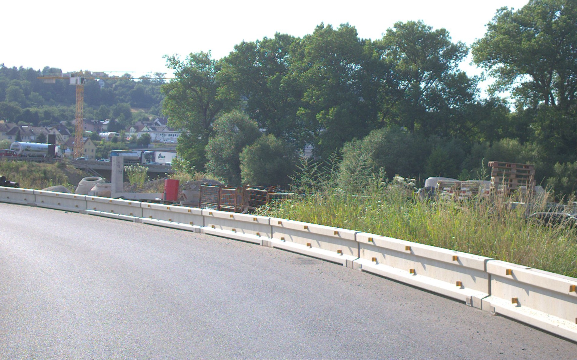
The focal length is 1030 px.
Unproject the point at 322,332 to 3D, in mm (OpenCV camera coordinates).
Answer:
(323, 1412, 9367)

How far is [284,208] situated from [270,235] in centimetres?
58

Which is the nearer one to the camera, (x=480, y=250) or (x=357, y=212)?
(x=480, y=250)

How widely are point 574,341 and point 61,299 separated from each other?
18.9 feet

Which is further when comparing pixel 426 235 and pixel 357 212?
pixel 357 212

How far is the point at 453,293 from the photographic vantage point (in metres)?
11.2

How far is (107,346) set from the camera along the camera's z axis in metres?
8.59

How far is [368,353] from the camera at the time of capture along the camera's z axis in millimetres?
8212

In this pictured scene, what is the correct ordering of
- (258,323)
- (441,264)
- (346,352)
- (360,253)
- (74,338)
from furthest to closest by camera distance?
(360,253) > (441,264) > (258,323) > (74,338) > (346,352)

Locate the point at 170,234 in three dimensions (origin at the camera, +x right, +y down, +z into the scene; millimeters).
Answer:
(-2402, 1201, 21284)

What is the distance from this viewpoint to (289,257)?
16045mm

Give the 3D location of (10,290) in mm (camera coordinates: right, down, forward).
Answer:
(-3335, 1379, 12464)

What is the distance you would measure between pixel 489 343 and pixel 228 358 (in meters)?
2.21

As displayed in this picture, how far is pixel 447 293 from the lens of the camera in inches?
442

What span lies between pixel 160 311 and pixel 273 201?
10442mm

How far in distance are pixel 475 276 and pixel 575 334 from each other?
2.44 metres

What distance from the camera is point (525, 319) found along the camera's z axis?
9.37m

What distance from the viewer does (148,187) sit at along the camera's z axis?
46126 mm

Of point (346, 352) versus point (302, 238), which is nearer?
point (346, 352)

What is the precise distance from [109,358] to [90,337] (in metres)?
1.09

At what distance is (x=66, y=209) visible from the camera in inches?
1183

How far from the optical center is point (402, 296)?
1156 cm

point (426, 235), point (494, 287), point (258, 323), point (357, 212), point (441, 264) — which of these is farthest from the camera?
point (357, 212)
